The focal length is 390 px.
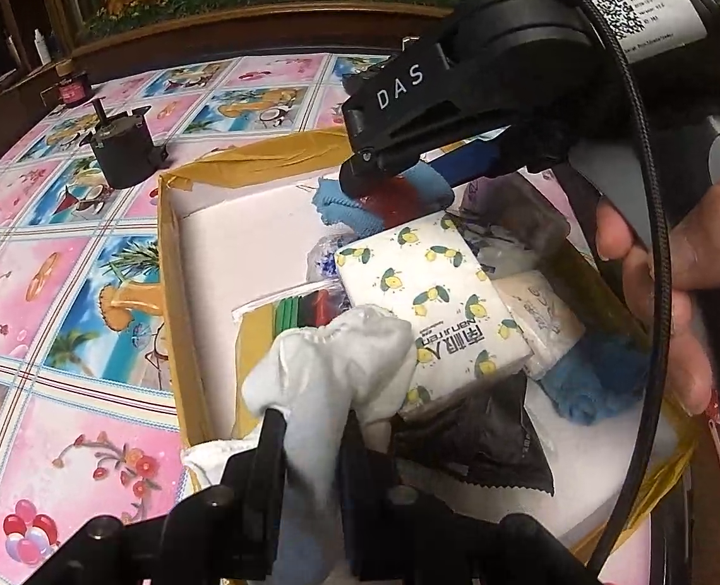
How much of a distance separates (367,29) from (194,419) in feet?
4.10

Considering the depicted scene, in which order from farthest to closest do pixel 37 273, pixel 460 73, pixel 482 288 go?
1. pixel 37 273
2. pixel 482 288
3. pixel 460 73

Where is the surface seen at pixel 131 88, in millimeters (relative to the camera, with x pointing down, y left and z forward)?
(-352, 364, 502)

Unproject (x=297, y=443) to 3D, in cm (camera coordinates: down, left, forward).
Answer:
(4.1, 1.6, 9.9)

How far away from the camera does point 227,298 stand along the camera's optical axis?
0.23 meters

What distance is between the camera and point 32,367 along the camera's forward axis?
19.0 cm

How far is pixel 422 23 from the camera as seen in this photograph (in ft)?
3.27

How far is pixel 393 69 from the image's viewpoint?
10.3 centimetres

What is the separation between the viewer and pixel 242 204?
11.29 inches

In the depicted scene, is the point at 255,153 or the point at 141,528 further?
the point at 255,153

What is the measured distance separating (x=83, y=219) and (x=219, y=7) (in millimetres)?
1160

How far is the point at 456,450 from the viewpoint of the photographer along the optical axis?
0.448 feet

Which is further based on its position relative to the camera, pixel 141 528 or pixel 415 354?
pixel 415 354

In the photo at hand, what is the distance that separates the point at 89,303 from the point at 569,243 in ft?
1.05

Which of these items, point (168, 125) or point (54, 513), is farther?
point (168, 125)

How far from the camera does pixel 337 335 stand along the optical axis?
0.12 meters

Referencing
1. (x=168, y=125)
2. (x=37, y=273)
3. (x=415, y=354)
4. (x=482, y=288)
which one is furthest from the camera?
(x=168, y=125)

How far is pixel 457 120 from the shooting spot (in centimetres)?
11.1

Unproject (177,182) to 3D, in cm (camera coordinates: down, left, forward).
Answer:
(-8.4, 13.2, 25.7)

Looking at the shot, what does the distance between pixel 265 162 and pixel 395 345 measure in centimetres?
21.3

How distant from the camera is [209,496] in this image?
0.07 m

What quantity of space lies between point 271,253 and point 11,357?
0.690 feet

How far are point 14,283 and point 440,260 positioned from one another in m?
0.34
